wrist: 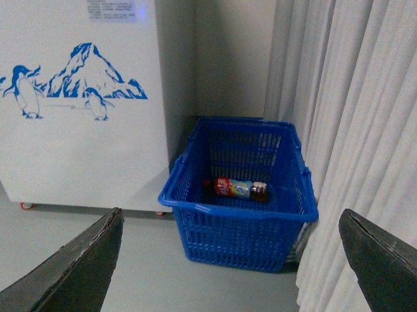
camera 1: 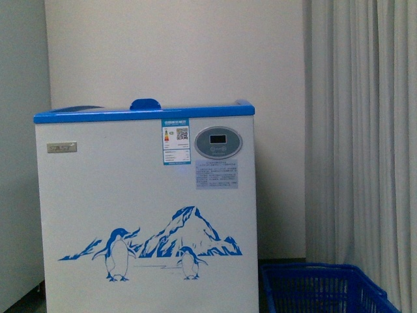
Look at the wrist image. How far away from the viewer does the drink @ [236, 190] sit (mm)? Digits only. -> 905
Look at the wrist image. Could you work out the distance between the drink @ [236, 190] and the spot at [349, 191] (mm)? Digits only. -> 505
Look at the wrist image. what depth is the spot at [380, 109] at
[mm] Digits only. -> 346
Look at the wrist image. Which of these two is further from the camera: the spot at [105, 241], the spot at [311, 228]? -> spot at [311, 228]
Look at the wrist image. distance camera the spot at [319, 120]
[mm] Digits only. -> 566
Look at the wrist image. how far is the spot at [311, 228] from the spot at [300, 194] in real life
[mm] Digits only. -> 86
